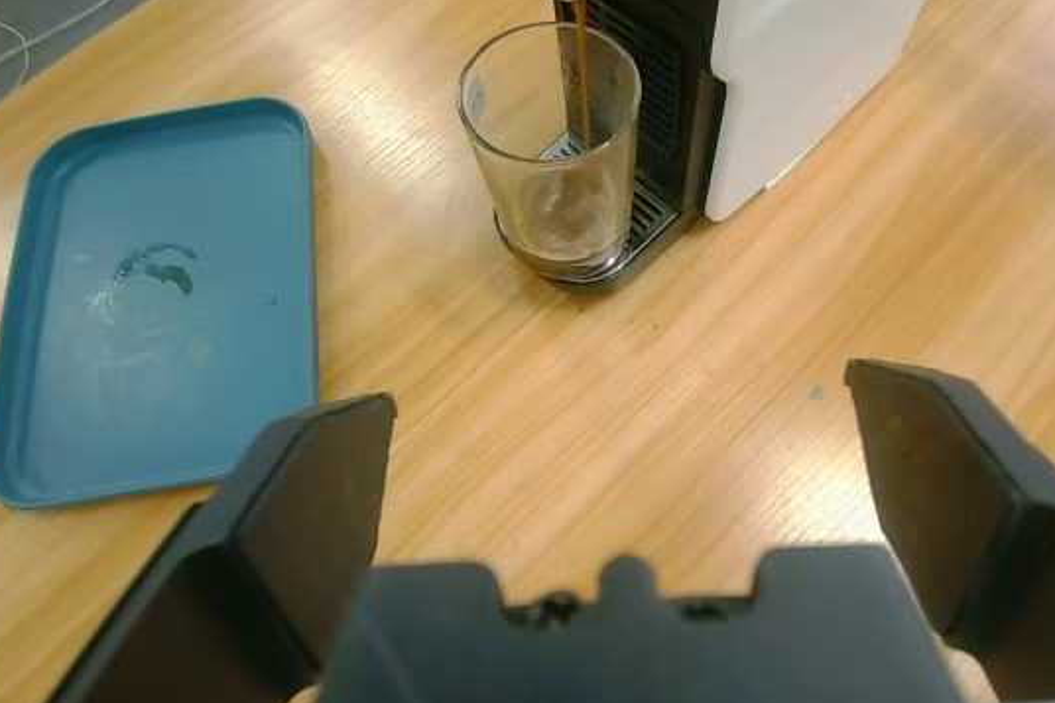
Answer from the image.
The cup at (556, 164) measures 6.7cm across.
The span of the blue tray at (158, 335) from edge to edge is 17.0cm.
The range from the camera to the blue tray at (158, 335) is 31.6cm.
